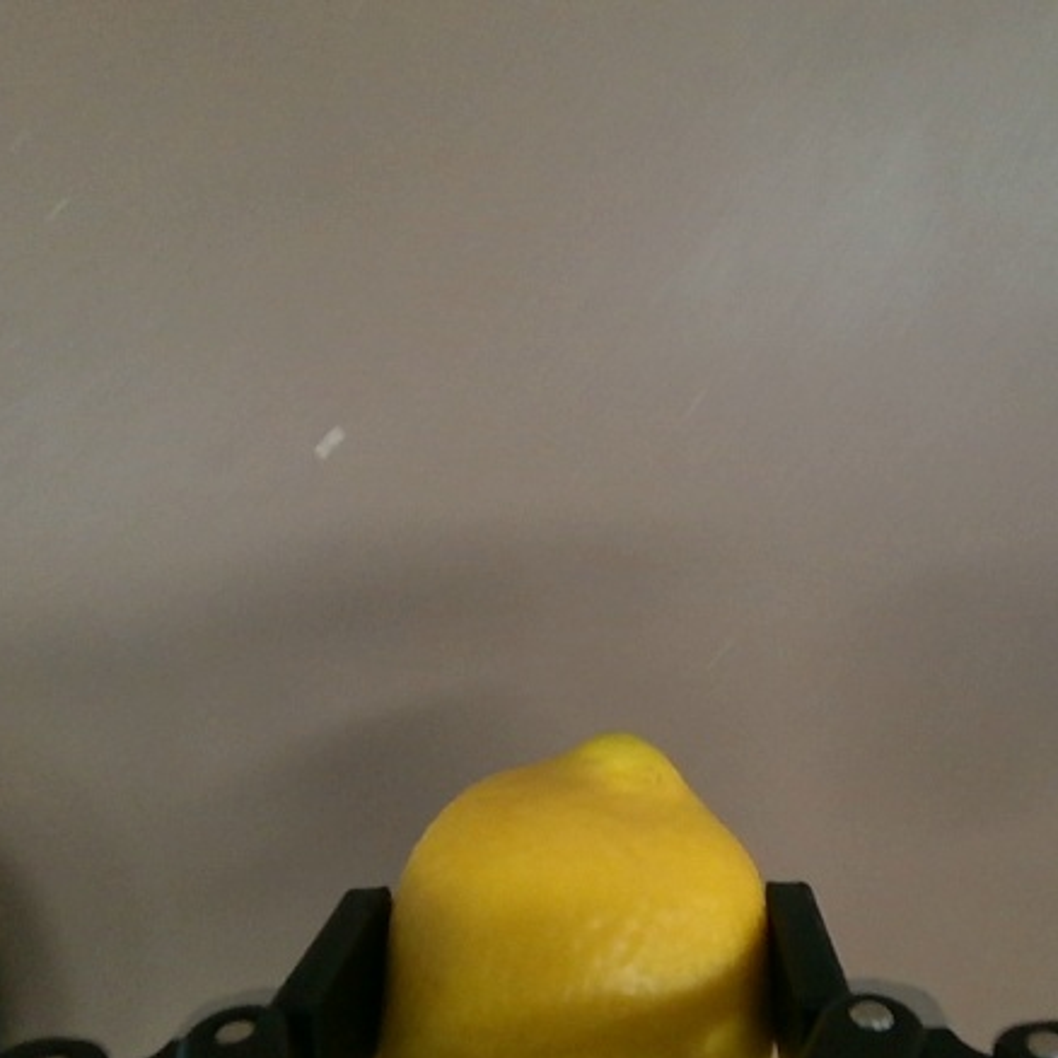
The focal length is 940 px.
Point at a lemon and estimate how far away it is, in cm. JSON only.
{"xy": [576, 984], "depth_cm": 12.4}
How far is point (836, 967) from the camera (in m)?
0.127
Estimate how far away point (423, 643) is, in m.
0.313
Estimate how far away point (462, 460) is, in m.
0.302
